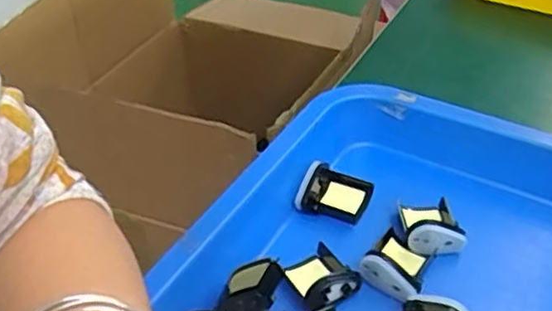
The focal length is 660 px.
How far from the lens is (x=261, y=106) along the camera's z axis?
51.53 inches

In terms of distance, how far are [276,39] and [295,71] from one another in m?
0.07

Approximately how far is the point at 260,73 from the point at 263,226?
88.7 cm

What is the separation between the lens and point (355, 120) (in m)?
0.47

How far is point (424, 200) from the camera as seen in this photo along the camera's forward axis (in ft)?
1.40

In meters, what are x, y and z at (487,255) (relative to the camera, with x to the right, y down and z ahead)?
(0.131, 0.062, 0.400)

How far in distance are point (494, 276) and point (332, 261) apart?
9.8 centimetres

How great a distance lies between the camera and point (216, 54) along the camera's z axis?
1.31 metres

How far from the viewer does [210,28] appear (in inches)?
51.26

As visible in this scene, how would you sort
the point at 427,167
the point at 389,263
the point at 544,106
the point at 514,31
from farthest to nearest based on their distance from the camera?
the point at 514,31 → the point at 544,106 → the point at 427,167 → the point at 389,263

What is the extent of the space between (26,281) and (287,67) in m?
1.00

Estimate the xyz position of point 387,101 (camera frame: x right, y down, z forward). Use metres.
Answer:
(0.080, -0.038, 0.463)

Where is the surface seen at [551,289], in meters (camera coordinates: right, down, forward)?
(0.162, 0.078, 0.376)

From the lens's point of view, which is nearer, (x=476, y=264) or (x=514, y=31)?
(x=476, y=264)

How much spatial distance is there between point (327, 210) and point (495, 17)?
13.57 inches

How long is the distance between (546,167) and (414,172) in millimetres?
88

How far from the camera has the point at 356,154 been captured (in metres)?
0.47

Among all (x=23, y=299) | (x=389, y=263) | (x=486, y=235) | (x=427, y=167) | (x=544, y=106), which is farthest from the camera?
(x=544, y=106)

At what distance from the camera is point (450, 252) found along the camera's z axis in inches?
15.48

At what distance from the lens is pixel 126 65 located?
1.33 metres

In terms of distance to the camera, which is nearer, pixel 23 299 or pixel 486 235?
pixel 23 299

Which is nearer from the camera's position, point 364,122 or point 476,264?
point 476,264

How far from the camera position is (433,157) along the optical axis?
45.6 cm
